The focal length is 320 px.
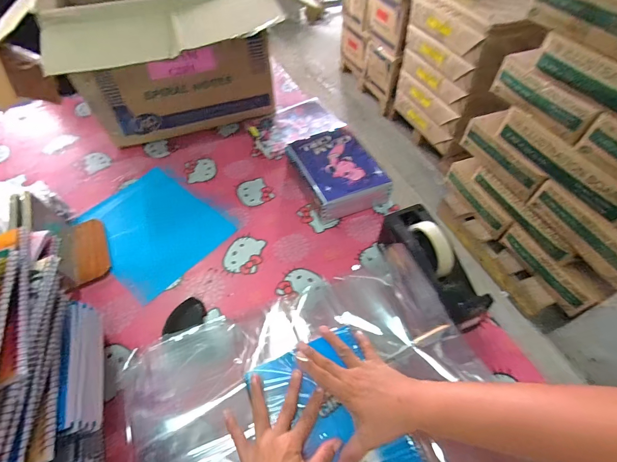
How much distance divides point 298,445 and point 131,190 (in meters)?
0.613

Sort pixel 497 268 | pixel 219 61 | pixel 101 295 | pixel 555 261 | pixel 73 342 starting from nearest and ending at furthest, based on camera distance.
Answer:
pixel 73 342 < pixel 101 295 < pixel 219 61 < pixel 555 261 < pixel 497 268

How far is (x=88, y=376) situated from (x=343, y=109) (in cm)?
219.9

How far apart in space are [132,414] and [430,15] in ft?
6.362

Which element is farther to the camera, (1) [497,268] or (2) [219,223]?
(1) [497,268]

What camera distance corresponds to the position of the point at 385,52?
6.706 ft

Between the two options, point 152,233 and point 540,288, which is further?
point 540,288

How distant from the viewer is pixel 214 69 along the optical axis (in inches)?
29.04

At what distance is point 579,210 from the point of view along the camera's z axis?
111.3 cm

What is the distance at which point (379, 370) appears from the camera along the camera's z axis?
0.390 meters

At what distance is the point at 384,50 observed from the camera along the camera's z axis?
2.055 meters

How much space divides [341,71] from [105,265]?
245.9 cm

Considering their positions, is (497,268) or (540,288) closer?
(540,288)

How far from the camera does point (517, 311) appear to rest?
141.2 cm

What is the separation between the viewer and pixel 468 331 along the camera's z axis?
20.00 inches

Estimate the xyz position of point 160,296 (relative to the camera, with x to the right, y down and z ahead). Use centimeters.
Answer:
(-25.4, 11.3, 55.5)

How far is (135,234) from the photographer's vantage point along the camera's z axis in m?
0.636

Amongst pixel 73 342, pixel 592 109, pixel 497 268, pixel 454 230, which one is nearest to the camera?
pixel 73 342

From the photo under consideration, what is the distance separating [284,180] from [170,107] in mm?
323

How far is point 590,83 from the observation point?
0.975 meters

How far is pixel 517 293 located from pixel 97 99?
1.634 metres

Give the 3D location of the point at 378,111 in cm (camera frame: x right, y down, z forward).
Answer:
(50.5, -87.0, 234.0)

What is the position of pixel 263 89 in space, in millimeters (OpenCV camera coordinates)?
(-113, -352, 801)
